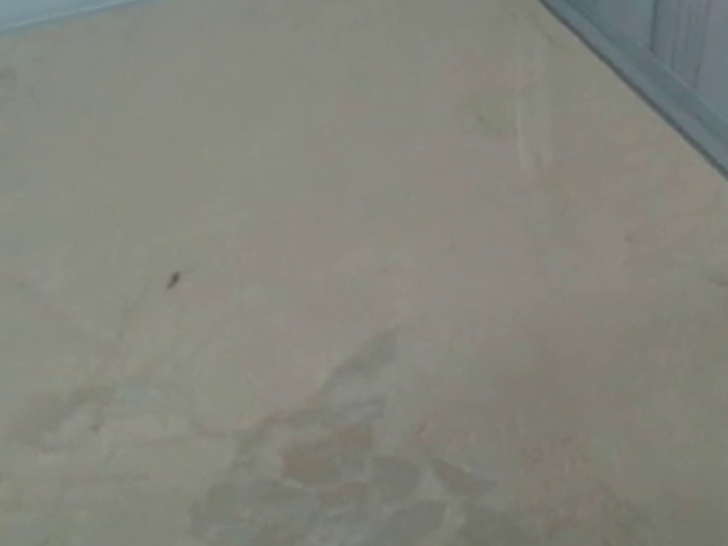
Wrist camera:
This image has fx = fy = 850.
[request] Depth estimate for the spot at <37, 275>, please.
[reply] 33.7 centimetres.
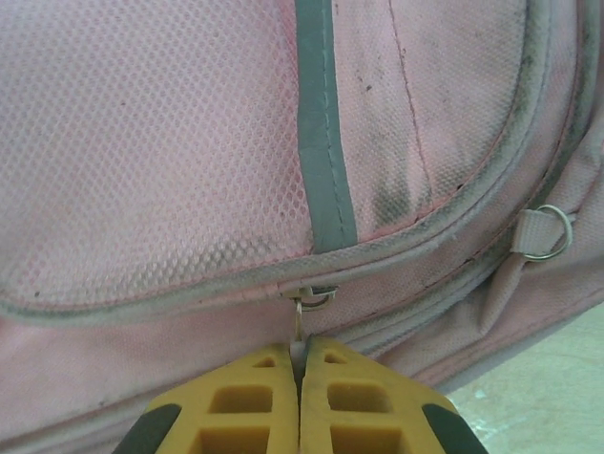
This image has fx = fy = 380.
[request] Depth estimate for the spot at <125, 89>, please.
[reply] 8.2 centimetres.
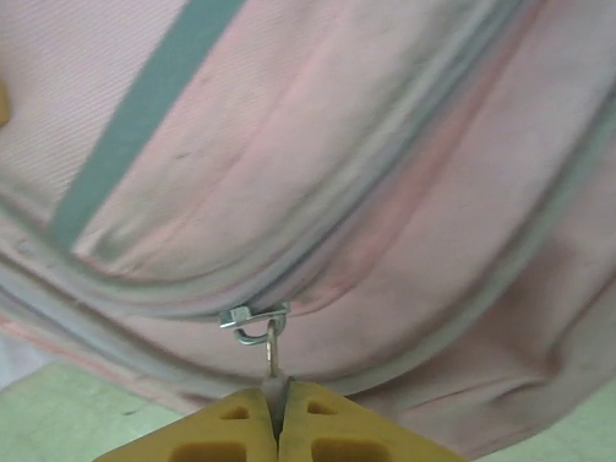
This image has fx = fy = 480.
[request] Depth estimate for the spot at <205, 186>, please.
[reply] 13.0 centimetres.
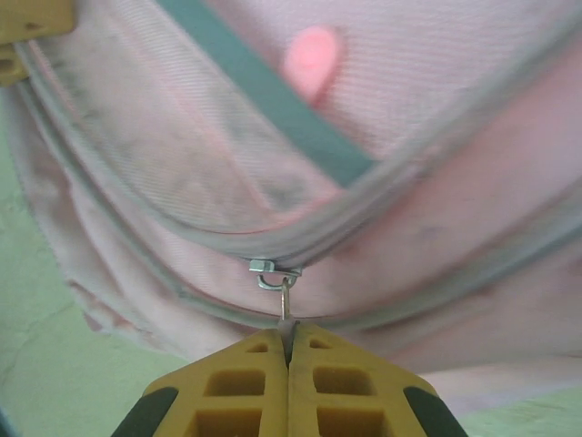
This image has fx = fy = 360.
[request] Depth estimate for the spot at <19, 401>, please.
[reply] 27.5 centimetres.
